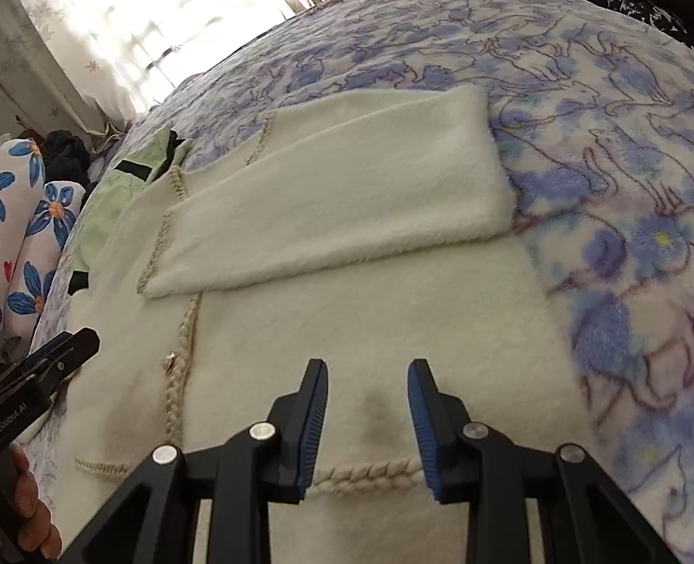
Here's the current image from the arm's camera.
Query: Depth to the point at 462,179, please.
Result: Approx. 20.2 centimeters
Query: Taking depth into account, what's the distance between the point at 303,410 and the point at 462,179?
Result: Approx. 17.8 centimeters
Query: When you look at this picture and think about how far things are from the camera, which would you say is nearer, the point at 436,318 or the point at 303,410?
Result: The point at 303,410
